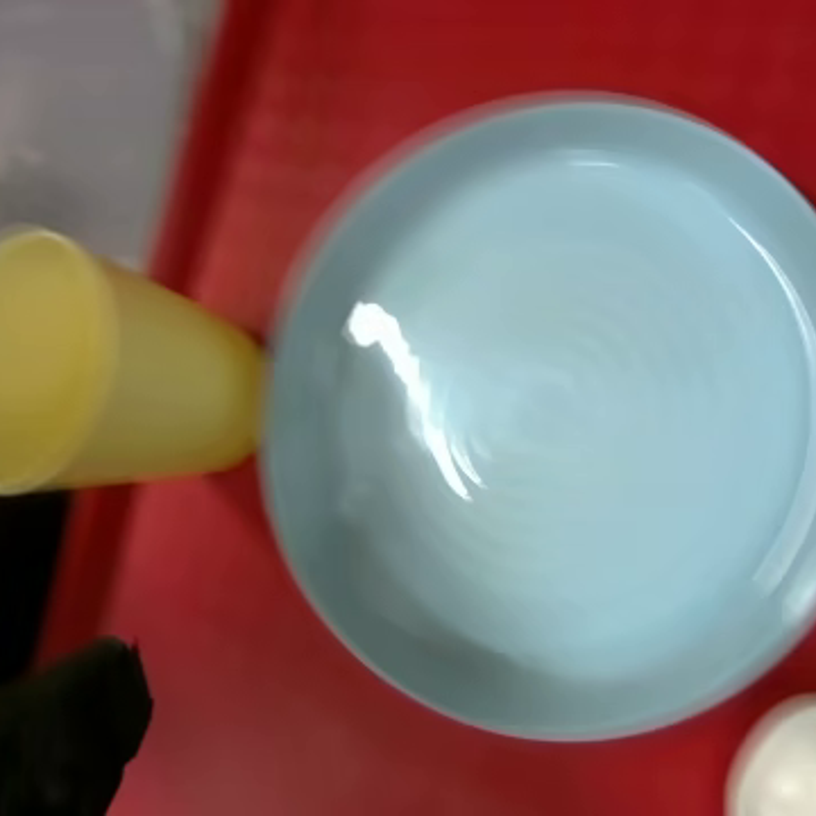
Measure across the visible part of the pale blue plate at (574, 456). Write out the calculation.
Actual size ≈ 18.5 cm
Edge pixels: (574, 100), (574, 737)
Apparent size = 737 - 100 = 637 px
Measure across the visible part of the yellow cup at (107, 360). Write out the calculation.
Actual size ≈ 6.5 cm
Edge pixels: (42, 489), (148, 281)
Apparent size = √((148 - 42)² + (489 - 281)²) = 233 px
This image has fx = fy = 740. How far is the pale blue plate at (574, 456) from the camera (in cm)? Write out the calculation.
Distance from the camera = focal length × actual size / apparent size = 740 × 18.5 / 637 = 21.5 cm
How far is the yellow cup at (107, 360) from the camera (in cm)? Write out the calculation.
Distance from the camera = focal length × actual size / apparent size = 740 × 6.5 / 233 = 20.6 cm
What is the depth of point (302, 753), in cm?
25.3
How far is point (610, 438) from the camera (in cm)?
22.4
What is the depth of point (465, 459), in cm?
24.1
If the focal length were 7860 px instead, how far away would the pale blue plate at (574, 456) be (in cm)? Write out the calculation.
Distance from the camera = focal length × actual size / apparent size = 7860 × 18.5 / 637 = 228.3 cm
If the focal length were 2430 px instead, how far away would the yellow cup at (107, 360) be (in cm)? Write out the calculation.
Distance from the camera = focal length × actual size / apparent size = 2430 × 6.5 / 233 = 67.8 cm
